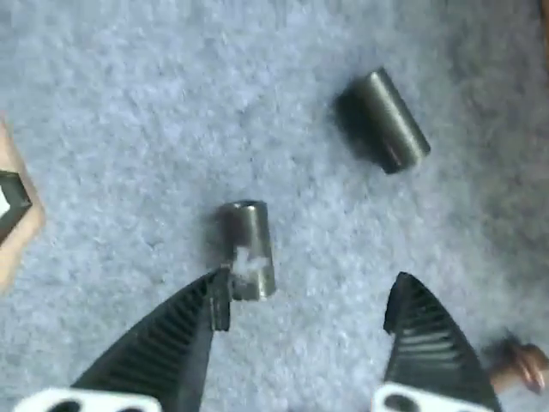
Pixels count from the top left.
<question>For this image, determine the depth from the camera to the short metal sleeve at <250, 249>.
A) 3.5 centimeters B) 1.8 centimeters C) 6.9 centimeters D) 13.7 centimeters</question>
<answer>D)</answer>
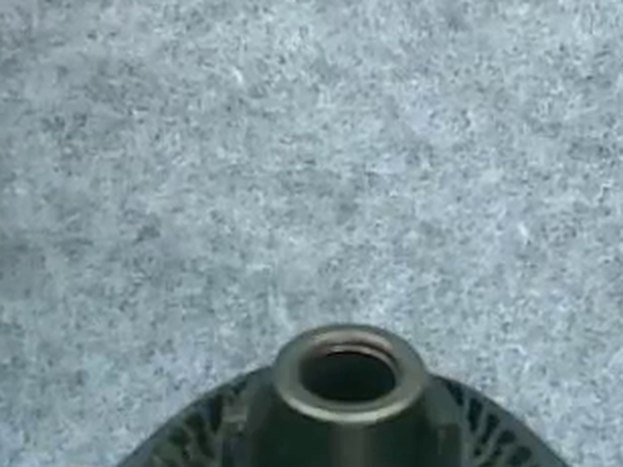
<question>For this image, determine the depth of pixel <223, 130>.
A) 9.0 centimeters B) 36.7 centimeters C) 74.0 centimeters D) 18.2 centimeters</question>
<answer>D)</answer>
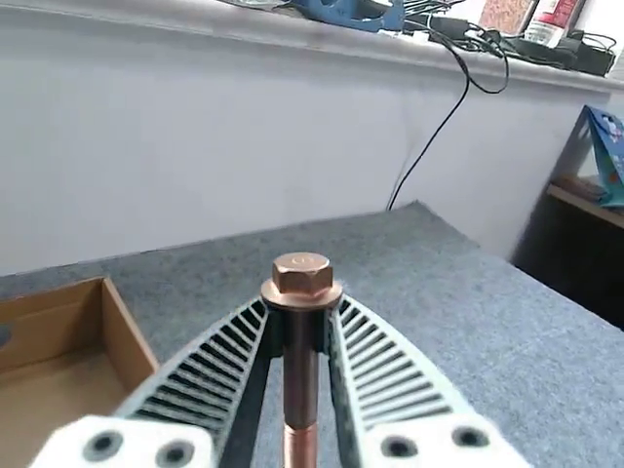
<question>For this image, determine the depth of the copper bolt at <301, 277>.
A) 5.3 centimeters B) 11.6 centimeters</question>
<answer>B)</answer>
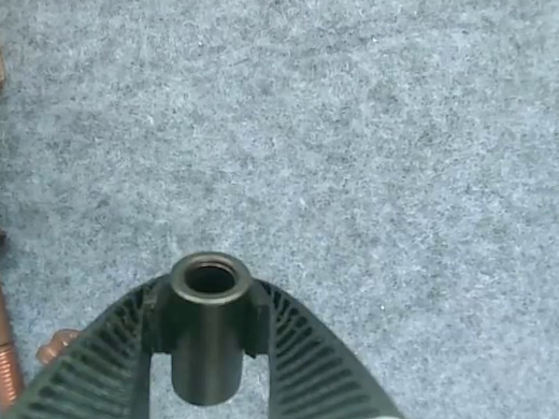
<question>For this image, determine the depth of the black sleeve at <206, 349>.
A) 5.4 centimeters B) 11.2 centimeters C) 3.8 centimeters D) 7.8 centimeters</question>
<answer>B)</answer>
